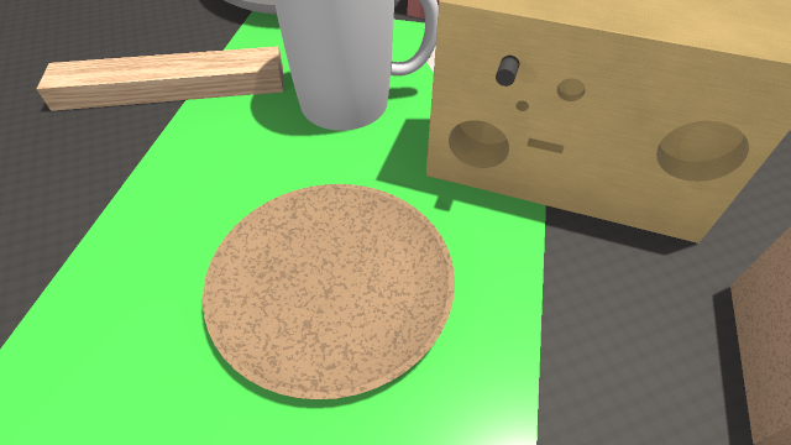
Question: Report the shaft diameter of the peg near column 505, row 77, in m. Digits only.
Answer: 0.010

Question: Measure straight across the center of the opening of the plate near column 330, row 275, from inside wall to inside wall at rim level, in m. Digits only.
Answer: 0.129

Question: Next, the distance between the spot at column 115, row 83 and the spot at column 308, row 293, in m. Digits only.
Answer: 0.225

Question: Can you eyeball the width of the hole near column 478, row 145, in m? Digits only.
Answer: 0.037

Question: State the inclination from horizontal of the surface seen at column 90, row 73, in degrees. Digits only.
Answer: 0

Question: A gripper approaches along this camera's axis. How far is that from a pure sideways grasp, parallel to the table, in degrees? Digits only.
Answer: 52

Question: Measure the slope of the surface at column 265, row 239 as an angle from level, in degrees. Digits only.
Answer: 16

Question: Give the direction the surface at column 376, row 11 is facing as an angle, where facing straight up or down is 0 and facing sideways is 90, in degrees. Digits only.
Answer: 89

